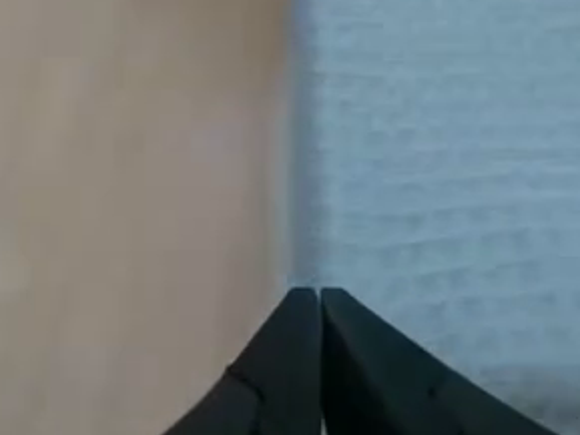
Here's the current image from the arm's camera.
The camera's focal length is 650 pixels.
Pick the farther one: the surface at <552, 1> or the surface at <494, 357>.
The surface at <552, 1>.
Tell me the distance between the camera and the surface at <31, 319>.
14.7 cm.
If I drew a straight line from the surface at <552, 1> to the surface at <366, 225>, how long would it be?
8.9 cm.
How far does the surface at <179, 33> lie from the point of view of this shot?
18.8 cm.
Guess how far the surface at <366, 225> is from the lens.
14.3 cm.
